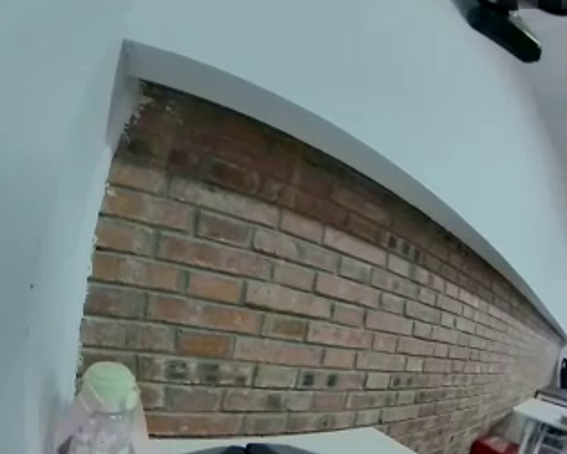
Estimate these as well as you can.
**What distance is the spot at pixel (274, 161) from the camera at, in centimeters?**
62.6 cm

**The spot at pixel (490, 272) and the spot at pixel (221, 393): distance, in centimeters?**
134.7 cm

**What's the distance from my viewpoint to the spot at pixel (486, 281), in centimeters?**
115.8 cm

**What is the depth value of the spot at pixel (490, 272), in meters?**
1.190 m

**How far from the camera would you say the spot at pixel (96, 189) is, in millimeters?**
415 mm

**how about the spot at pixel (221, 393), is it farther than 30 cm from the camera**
Yes

